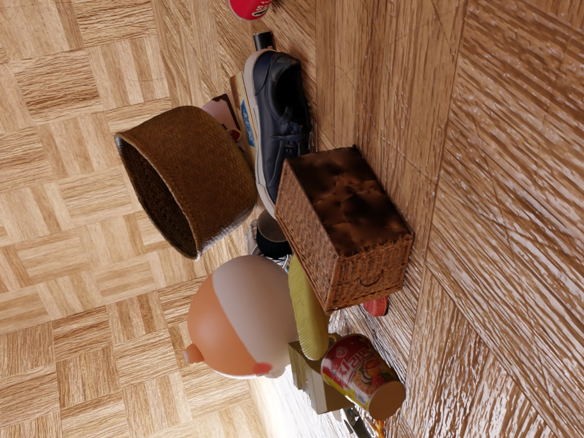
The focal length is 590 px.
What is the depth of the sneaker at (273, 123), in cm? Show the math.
Opposite edges: (255, 52), (274, 217)
Physical span parallel to the image plane ≈ 26.8 cm
Span in the image = √((274 - 255)² + (217 - 52)²) = 166 px
Depth = focal length × physical span / span in the image = 590 × 26.8 / 166 = 95.3 cm
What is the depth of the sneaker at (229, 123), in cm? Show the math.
Opposite edges: (207, 101), (264, 207)
Physical span parallel to the image plane ≈ 28.1 cm
Span in the image = √((264 - 207)² + (207 - 101)²) = 120 px
Depth = focal length × physical span / span in the image = 590 × 28.1 / 120 = 138.2 cm
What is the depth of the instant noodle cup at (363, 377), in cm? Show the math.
Opposite edges: (329, 347), (402, 402)
Physical span parallel to the image plane ≈ 14.1 cm
Span in the image = √((402 - 329)² + (402 - 347)²) = 91 px
Depth = focal length × physical span / span in the image = 590 × 14.1 / 91 = 91.4 cm
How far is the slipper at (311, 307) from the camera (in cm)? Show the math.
Opposite edges: (295, 254), (316, 360)
Physical span parallel to the image plane ≈ 17.4 cm
Span in the image = √((316 - 295)² + (360 - 254)²) = 108 px
Depth = focal length × physical span / span in the image = 590 × 17.4 / 108 = 95.1 cm
